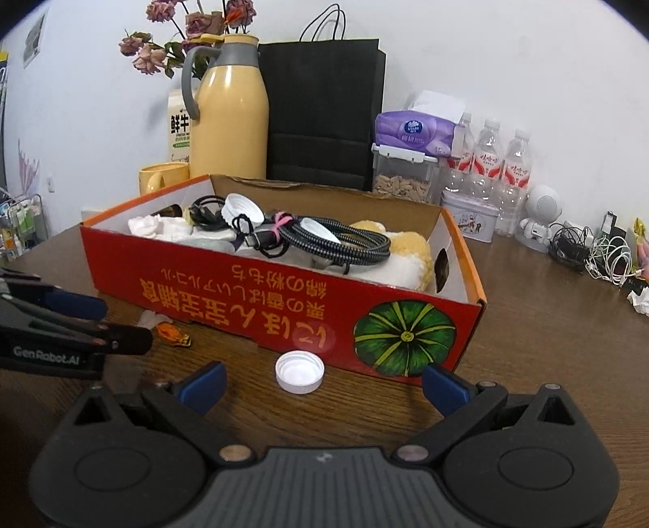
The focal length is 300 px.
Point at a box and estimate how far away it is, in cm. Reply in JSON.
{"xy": [361, 327], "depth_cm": 17.2}
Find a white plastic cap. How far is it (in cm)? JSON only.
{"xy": [298, 369], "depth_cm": 18.0}
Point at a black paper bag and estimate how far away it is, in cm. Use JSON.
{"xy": [325, 88], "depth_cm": 45.4}
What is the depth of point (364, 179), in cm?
51.1
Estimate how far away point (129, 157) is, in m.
0.781
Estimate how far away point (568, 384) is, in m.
0.189
